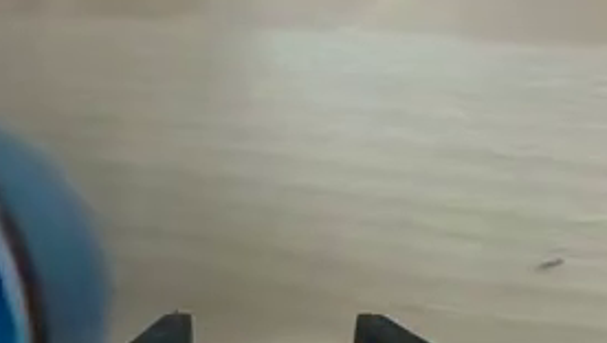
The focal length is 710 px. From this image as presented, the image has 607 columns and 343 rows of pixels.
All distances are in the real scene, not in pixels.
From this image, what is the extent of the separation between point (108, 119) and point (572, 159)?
0.413 feet

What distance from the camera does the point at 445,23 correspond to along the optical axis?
0.201 m

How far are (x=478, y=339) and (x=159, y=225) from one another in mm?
92

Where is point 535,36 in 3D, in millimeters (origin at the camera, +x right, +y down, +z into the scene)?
(61, -36, 202)

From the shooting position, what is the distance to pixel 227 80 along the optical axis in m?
0.196

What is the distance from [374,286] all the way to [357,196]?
0.082 feet

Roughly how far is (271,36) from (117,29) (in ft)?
0.139

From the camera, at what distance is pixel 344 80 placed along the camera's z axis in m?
0.198

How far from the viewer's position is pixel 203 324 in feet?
0.630

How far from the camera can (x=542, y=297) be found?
19.9cm

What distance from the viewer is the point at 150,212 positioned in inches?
7.58

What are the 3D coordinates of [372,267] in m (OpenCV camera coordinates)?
(0.018, 0.026, 0.196)

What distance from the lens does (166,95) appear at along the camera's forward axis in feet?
0.638

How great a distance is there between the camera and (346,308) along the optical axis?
195 mm

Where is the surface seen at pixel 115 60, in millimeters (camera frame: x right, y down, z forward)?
(-52, -30, 194)

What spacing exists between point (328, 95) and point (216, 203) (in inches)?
1.66

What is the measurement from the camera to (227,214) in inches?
7.63
